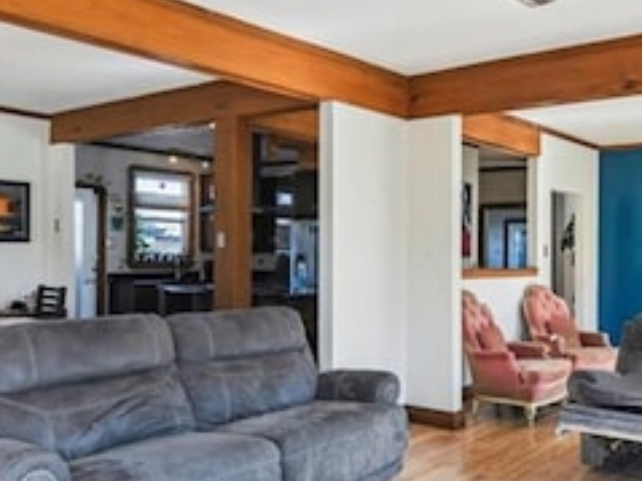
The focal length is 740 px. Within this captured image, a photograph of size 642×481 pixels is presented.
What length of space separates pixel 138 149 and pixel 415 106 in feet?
15.6

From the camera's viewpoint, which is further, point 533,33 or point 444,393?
point 444,393

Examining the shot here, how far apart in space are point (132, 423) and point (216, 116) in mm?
3216

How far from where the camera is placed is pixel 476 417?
18.9ft

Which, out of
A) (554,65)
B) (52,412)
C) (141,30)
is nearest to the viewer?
(52,412)

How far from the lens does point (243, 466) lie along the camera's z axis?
124 inches

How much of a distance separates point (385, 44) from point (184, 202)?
18.9 feet

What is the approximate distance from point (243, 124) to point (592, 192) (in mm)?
4442

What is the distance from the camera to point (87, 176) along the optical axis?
9057 mm

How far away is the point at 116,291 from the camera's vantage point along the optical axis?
9.06 m

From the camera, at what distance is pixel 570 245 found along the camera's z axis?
8236 mm

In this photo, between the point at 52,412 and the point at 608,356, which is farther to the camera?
the point at 608,356

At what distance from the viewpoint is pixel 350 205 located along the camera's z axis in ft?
17.1

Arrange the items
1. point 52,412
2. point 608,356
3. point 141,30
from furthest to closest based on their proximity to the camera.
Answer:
point 608,356 → point 141,30 → point 52,412

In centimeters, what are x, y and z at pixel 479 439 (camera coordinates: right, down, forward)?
(113, 140, 508)

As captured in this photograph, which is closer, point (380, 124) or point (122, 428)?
point (122, 428)

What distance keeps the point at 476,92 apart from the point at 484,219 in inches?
141

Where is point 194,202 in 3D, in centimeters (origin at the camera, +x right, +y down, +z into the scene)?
(-159, -48, 1009)

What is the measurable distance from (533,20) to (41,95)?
456 cm

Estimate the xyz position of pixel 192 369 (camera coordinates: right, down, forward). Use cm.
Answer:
(-62, 66, 386)

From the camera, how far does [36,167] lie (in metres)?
7.88

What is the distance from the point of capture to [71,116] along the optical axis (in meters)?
7.66

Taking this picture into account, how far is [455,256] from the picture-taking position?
5390mm
